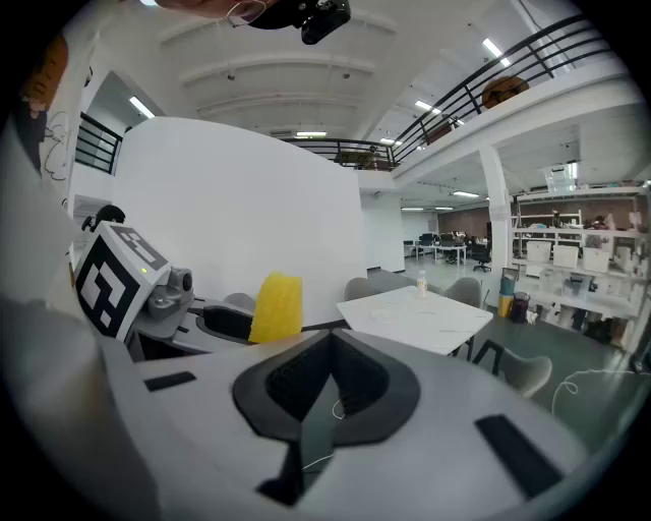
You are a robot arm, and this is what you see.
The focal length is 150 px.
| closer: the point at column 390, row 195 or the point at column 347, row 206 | the point at column 347, row 206 |
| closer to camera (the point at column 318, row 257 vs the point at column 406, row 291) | the point at column 406, row 291 |
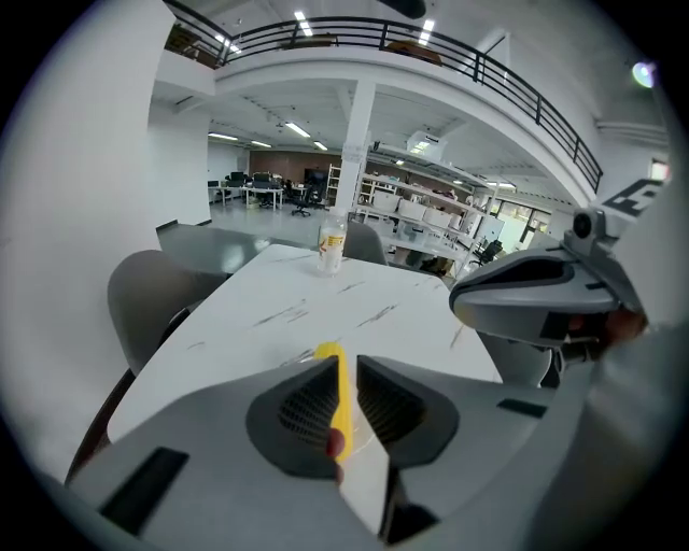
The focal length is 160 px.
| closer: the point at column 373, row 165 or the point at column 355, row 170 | the point at column 355, row 170 |
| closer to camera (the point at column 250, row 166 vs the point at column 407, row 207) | the point at column 407, row 207 |
